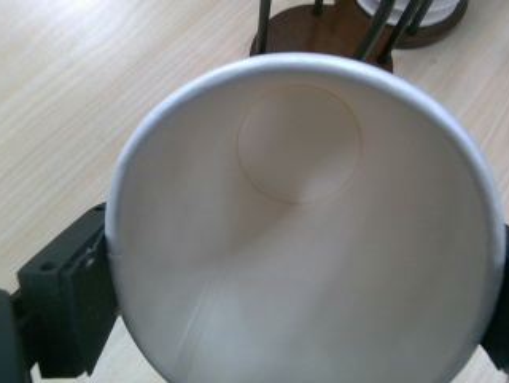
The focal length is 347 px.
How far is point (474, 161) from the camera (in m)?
0.061
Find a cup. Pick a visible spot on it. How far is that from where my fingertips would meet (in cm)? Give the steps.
Where the fingertips would meet: pixel (274, 214), depth ≈ 11.4 cm
Cup: pixel (306, 240), depth ≈ 12.7 cm
Ahead = object depth - fingertip depth = 12.7 - 11.4 = 1.3 cm
Right of the fingertips ≈ 1.3 cm
Down from the fingertips ≈ 1.0 cm
Straight-line distance = √(ahead² + right² + down²) = √(1.3² + 1.3² + 1.0²) = 2.1 cm
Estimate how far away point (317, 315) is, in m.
0.099
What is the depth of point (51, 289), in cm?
6.1
